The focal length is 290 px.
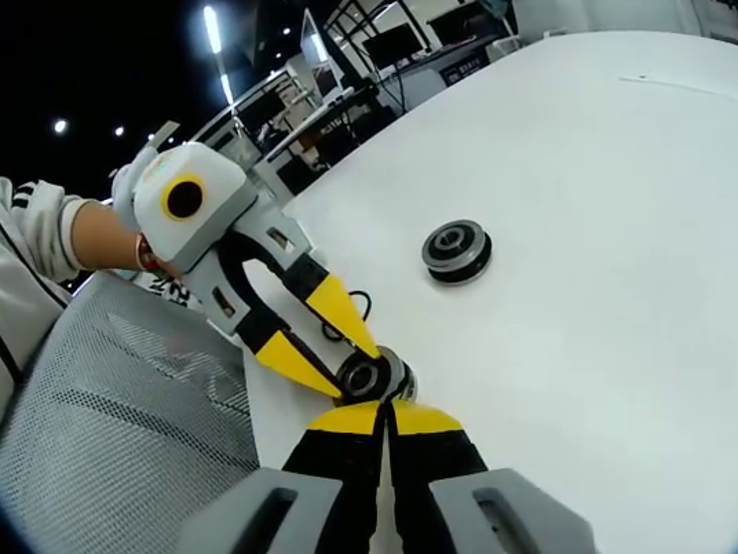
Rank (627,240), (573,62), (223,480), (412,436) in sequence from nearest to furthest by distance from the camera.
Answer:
(412,436)
(627,240)
(223,480)
(573,62)

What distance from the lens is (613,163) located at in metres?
0.15

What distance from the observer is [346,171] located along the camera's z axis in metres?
0.49

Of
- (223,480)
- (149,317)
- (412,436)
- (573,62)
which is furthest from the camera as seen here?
(573,62)

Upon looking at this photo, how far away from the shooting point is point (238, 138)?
15.264 feet

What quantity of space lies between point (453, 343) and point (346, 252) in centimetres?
16.2

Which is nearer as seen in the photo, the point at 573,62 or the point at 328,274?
the point at 328,274

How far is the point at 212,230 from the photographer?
0.478 feet

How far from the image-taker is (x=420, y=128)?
0.44 meters

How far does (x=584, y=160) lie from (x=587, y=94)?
18.1 centimetres

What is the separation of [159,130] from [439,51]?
4.29 meters

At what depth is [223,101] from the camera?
4168 mm

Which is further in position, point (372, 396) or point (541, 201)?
point (541, 201)

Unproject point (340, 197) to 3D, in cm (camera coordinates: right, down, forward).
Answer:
(-4.1, -11.3, 40.6)

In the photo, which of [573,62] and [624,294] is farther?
[573,62]

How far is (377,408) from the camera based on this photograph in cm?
10.1

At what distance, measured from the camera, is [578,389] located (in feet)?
0.30

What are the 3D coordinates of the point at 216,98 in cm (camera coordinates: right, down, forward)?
(-272.3, -310.1, 392.7)

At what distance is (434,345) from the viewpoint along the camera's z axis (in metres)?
0.15

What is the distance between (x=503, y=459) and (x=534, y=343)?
55 mm

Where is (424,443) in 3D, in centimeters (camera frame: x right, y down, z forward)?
(1.7, 5.1, 7.8)

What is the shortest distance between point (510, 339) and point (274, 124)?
391.4 centimetres

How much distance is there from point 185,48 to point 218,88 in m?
1.57
